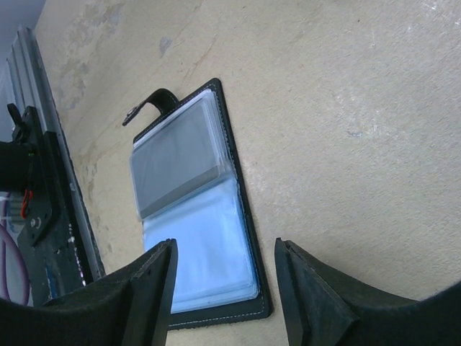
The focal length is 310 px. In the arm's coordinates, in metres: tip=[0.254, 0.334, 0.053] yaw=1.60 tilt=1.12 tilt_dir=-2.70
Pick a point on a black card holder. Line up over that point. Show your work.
Black card holder: at (253, 309)
Going straight down, the gripper lands at: (272, 231)
Gap right in the image ≈ -0.011 m
Gap up in the image ≈ -0.044 m
Image right, in the arm's axes = (cos(yaw), sin(yaw)) = (cos(1.60), sin(1.60)) = (-0.029, 1.000)
Image up, in the arm's axes = (-sin(yaw), cos(yaw)) = (-1.000, -0.029)
Move = gap right * image right + gap up * image up = -0.011 * (-0.029, 1.000) + (-0.044) * (-1.000, -0.029) = (0.044, -0.010) m
Goal = tip + move = (0.254, 0.334) + (0.044, -0.010) = (0.298, 0.324) m
Length of the move = sqrt(0.044^2 + (-0.010)^2) = 0.045 m
Lined up before the move (within 0.02 m)? 0.045 >= 0.02, so no
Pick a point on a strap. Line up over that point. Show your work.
Strap: at (162, 99)
Going straight down, the gripper lands at: (272, 231)
Gap right in the image ≈ -0.093 m
Gap up in the image ≈ 0.102 m
Image right, in the arm's axes = (cos(yaw), sin(yaw)) = (cos(1.60), sin(1.60)) = (-0.029, 1.000)
Image up, in the arm's axes = (-sin(yaw), cos(yaw)) = (-1.000, -0.029)
Move = gap right * image right + gap up * image up = -0.093 * (-0.029, 1.000) + 0.102 * (-1.000, -0.029) = (-0.099, -0.096) m
Goal = tip + move = (0.254, 0.334) + (-0.099, -0.096) = (0.155, 0.238) m
Length of the move = sqrt((-0.099)^2 + (-0.096)^2) = 0.138 m
Lined up before the move (within 0.02 m)? 0.138 >= 0.02, so no
